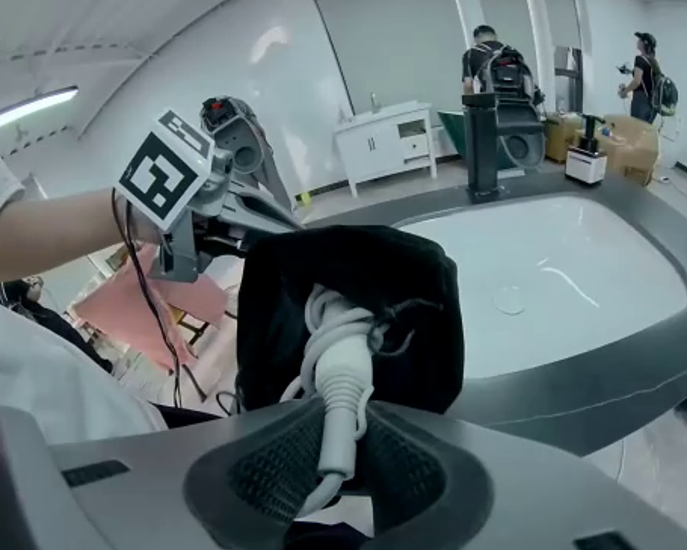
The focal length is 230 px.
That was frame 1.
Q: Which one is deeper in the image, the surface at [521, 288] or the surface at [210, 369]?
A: The surface at [210, 369]
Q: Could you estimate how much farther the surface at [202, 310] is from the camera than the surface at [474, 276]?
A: 65.9 centimetres
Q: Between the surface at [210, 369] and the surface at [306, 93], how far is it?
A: 290.1 centimetres
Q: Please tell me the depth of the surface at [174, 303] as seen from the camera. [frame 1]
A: 91.0 centimetres
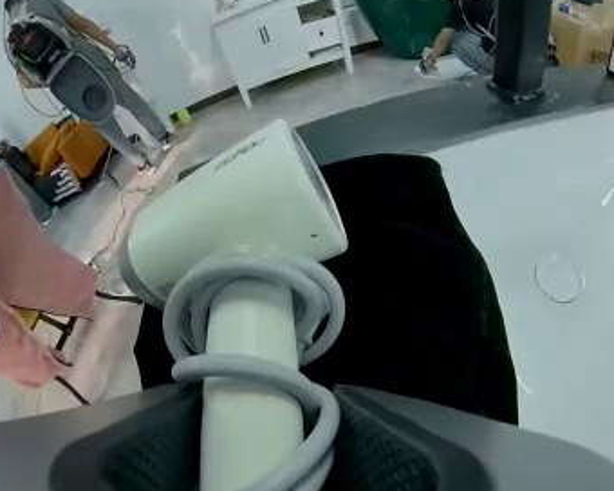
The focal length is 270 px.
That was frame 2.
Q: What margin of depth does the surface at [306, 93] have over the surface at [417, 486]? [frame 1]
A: 220.1 centimetres
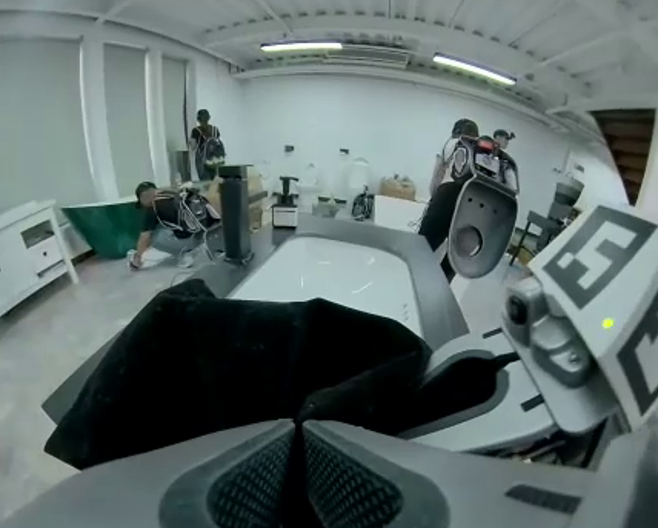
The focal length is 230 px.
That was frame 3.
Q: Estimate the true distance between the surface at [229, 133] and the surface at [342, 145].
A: 209.0 centimetres
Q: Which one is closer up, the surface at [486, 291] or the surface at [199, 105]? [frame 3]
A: The surface at [486, 291]
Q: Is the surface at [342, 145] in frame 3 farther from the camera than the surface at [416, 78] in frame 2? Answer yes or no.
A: Yes
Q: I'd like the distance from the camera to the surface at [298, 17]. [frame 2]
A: 174.6 centimetres
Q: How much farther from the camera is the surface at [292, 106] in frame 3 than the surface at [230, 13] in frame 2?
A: 239.3 centimetres
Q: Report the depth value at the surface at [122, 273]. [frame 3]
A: 164.6 centimetres
